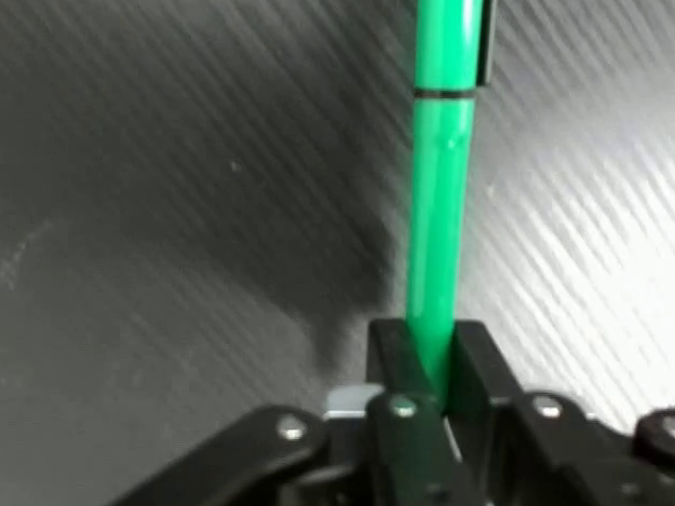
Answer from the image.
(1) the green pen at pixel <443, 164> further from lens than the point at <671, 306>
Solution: no
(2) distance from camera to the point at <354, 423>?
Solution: Around 13.2 centimeters.
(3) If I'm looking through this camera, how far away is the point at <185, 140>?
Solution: Close to 17.5 centimeters.
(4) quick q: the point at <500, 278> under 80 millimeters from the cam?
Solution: no
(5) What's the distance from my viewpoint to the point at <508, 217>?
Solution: About 18.9 centimeters from the camera.
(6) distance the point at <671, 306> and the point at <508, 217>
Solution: It's about 4.9 centimeters.
